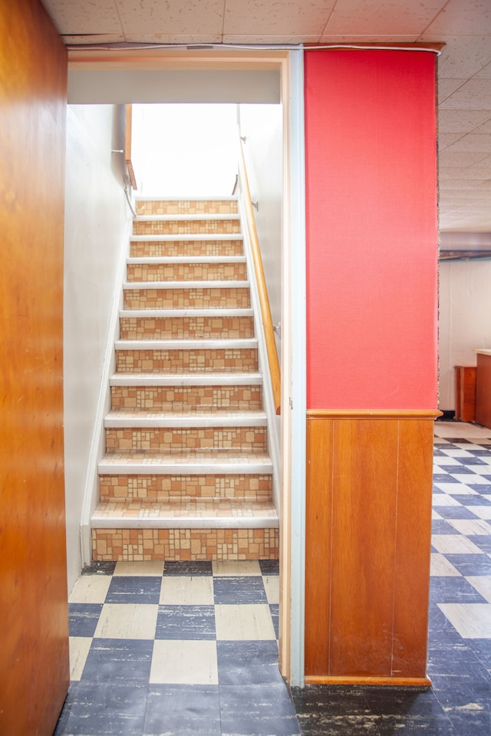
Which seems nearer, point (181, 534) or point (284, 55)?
point (284, 55)

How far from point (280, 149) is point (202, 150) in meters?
2.94

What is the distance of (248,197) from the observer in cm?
384

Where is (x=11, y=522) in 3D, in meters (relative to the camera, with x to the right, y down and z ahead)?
(-0.58, 0.39, 1.23)

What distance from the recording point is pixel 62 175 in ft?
5.43

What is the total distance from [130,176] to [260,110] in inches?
46.7

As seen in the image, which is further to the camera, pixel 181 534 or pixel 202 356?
pixel 202 356

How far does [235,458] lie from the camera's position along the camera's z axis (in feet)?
9.32

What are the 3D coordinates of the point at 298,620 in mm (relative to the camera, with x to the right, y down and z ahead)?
(188, 891, 1741)

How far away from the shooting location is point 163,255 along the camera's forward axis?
4.02 m

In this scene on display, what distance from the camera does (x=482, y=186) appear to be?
13.1 feet

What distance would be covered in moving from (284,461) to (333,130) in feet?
3.81

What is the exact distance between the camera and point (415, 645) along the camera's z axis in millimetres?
1758

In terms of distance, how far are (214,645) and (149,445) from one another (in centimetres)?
124

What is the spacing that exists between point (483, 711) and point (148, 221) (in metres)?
3.91

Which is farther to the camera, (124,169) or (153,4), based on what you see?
(124,169)

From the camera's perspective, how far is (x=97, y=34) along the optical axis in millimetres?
1605

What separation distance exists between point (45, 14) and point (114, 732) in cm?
216

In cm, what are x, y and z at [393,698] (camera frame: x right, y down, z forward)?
(50, 112, 168)

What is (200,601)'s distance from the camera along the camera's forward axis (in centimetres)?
220

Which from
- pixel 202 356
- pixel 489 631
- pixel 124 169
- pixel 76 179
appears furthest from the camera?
pixel 124 169

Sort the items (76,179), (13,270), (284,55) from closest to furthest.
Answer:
(13,270) < (284,55) < (76,179)

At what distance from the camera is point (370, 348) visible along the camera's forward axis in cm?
172
